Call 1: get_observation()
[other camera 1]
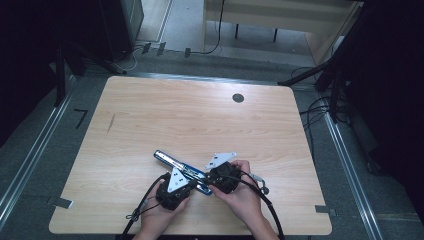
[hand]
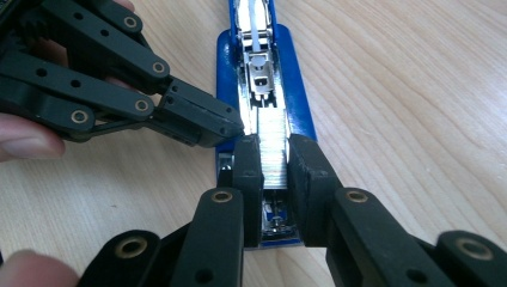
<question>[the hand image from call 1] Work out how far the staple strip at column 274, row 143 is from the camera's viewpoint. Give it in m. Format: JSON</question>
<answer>{"result_m": 0.095}</answer>
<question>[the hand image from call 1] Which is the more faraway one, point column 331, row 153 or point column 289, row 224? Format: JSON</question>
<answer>{"result": "point column 331, row 153"}</answer>
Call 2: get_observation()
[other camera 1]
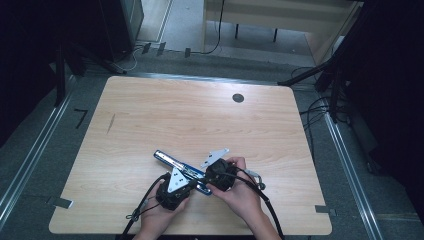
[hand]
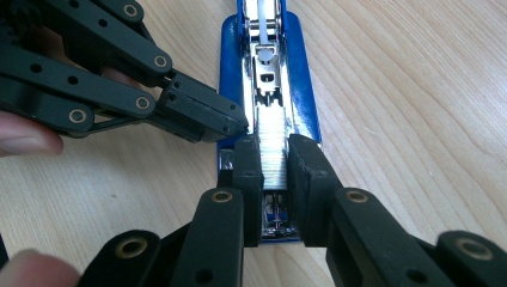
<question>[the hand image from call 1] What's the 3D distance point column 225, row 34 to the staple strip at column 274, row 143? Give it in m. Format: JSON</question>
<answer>{"result_m": 0.104}</answer>
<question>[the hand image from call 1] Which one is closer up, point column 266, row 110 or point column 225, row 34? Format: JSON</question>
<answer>{"result": "point column 266, row 110"}</answer>
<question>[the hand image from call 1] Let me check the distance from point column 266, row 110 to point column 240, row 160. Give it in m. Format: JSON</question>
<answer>{"result_m": 0.026}</answer>
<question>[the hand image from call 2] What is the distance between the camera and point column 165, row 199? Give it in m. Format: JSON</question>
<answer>{"result_m": 0.145}</answer>
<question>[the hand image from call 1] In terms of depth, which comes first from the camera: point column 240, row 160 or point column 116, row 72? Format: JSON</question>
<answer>{"result": "point column 240, row 160"}</answer>
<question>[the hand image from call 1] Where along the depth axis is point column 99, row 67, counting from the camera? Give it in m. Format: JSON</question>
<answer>{"result_m": 0.116}</answer>
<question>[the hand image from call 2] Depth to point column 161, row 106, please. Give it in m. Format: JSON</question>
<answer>{"result_m": 0.108}</answer>
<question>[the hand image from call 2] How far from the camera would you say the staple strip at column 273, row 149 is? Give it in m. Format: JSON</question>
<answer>{"result_m": 0.097}</answer>
